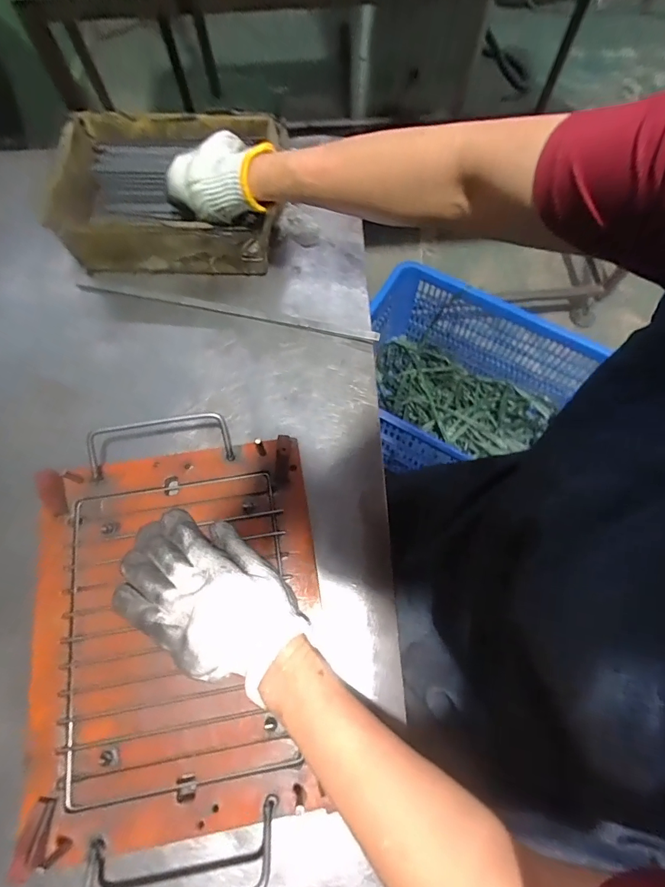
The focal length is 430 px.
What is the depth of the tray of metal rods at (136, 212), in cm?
49.8
